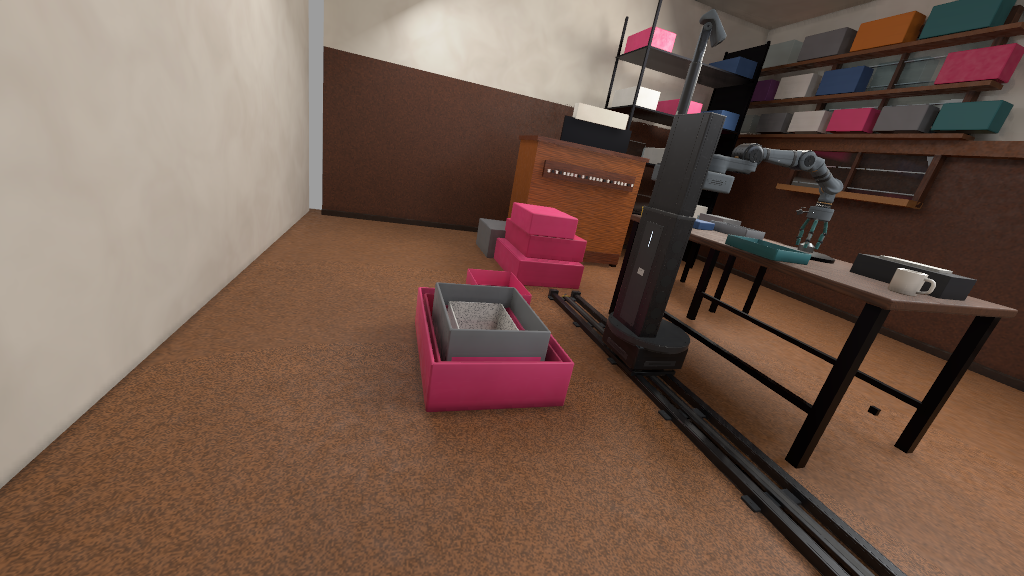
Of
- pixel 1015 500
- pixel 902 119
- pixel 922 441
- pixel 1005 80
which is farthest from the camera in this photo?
pixel 902 119

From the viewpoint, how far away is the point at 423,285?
8.992 feet

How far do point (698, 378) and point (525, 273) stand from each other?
4.915 ft

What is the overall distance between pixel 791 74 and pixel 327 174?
19.029 ft

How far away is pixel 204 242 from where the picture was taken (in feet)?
6.20

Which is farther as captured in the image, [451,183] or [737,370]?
[451,183]

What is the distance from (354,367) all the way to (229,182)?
1410 millimetres

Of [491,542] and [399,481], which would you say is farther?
[399,481]

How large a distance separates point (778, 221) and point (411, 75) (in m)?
4.77

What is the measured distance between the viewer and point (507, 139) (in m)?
4.60

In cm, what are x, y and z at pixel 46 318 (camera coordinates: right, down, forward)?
(-127.4, 8.3, 102.5)

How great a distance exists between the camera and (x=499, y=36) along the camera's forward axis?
4176mm

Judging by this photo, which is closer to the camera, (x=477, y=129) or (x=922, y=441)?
(x=922, y=441)

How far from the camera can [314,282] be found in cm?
244.9

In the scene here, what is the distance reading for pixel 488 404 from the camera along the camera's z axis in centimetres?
152.9

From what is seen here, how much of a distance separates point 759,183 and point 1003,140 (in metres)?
2.12

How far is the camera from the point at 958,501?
4.968 ft

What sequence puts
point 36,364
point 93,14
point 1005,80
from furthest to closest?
point 1005,80
point 93,14
point 36,364

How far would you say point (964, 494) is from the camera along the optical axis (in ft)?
5.13

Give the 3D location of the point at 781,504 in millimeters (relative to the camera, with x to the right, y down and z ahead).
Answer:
(940, 755, 1306)

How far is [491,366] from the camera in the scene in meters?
1.47

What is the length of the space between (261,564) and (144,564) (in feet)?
0.78

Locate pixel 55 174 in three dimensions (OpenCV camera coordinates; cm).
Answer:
(-124.8, -31.0, 102.4)
